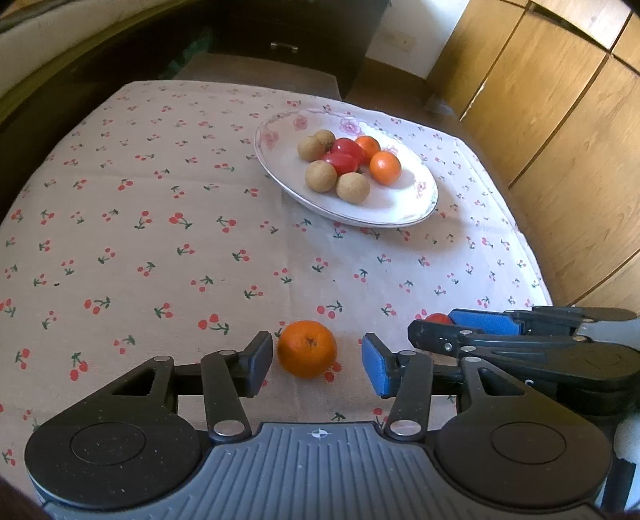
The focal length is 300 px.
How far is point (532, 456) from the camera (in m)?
0.042
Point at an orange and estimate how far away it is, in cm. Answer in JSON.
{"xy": [307, 349], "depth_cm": 15.1}
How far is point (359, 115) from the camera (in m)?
0.397
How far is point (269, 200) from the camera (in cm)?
25.0
